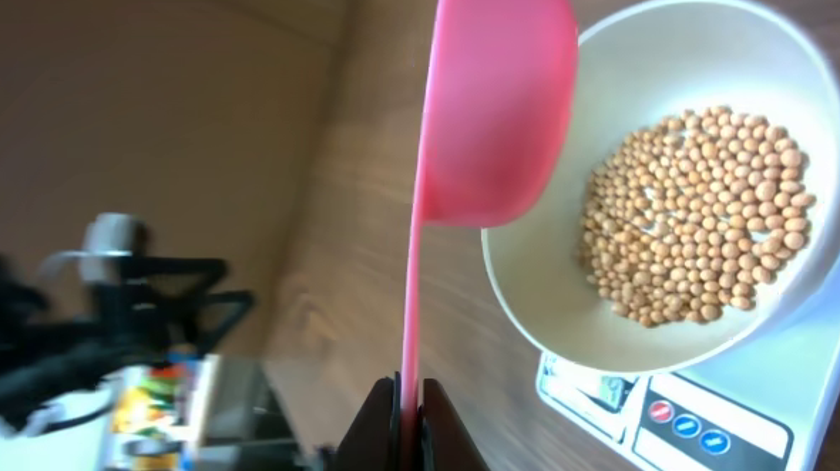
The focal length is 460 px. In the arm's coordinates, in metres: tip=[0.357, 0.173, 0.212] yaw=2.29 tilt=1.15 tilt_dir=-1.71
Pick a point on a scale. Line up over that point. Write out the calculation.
Scale: at (756, 404)
Spot straight below the gripper: (790, 398)
Gap right in the image ≈ -0.015 m
Gap up in the image ≈ -0.003 m
Image right, in the arm's axes = (cos(yaw), sin(yaw)) = (cos(2.29), sin(2.29)) = (-0.659, 0.752)
Image up, in the arm's axes = (-sin(yaw), cos(yaw)) = (-0.752, -0.659)
Move = gap right × image right + gap up × image up = -0.015 × (-0.659, 0.752) + (-0.003) × (-0.752, -0.659) = (0.012, -0.009) m
Target = tip + move = (0.357, 0.173) + (0.012, -0.009) = (0.369, 0.164) m
Distance to move = √(0.012² + (-0.009)²) = 0.015 m
Lined up to begin with (within 0.02 m)? 0.015 < 0.02, so yes
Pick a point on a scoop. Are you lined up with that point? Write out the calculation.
Scoop: at (493, 106)
Spot straight below the gripper: (790, 398)
Gap right in the image ≈ 0.018 m (as if seen from straight overhead; perspective puts the point's pixel left of the landing spot)
Gap up in the image ≈ 0.066 m
Image right, in the arm's axes = (cos(yaw), sin(yaw)) = (cos(2.29), sin(2.29)) = (-0.659, 0.752)
Image up, in the arm's axes = (-sin(yaw), cos(yaw)) = (-0.752, -0.659)
Move = gap right × image right + gap up × image up = 0.018 × (-0.659, 0.752) + 0.066 × (-0.752, -0.659) = (-0.061, -0.030) m
Target = tip + move = (0.357, 0.173) + (-0.061, -0.030) = (0.296, 0.143) m
Distance to move = √((-0.061)² + (-0.030)²) = 0.068 m
Lined up (within 0.02 m)? 0.068 ≥ 0.02, so no
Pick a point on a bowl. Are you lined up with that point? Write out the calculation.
Bowl: at (813, 61)
Spot straight below the gripper: (790, 398)
Gap right in the image ≈ 0.056 m
Gap up in the image ≈ 0.103 m
Image right, in the arm's axes = (cos(yaw), sin(yaw)) = (cos(2.29), sin(2.29)) = (-0.659, 0.752)
Image up, in the arm's axes = (-sin(yaw), cos(yaw)) = (-0.752, -0.659)
Move = gap right × image right + gap up × image up = 0.056 × (-0.659, 0.752) + 0.103 × (-0.752, -0.659) = (-0.114, -0.026) m
Target = tip + move = (0.357, 0.173) + (-0.114, -0.026) = (0.243, 0.147) m
Distance to move = √((-0.114)² + (-0.026)²) = 0.117 m
Lined up (within 0.02 m)? 0.117 ≥ 0.02, so no
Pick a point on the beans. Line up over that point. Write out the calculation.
Beans: at (692, 218)
Spot straight below the gripper: (790, 398)
Gap right in the image ≈ -0.013 m
Gap up in the image ≈ 0.083 m
Image right, in the arm's axes = (cos(yaw), sin(yaw)) = (cos(2.29), sin(2.29)) = (-0.659, 0.752)
Image up, in the arm's axes = (-sin(yaw), cos(yaw)) = (-0.752, -0.659)
Move = gap right × image right + gap up × image up = -0.013 × (-0.659, 0.752) + 0.083 × (-0.752, -0.659) = (-0.054, -0.064) m
Target = tip + move = (0.357, 0.173) + (-0.054, -0.064) = (0.303, 0.109) m
Distance to move = √((-0.054)² + (-0.064)²) = 0.084 m
Lined up to begin with (within 0.02 m)? 0.084 ≥ 0.02, so no
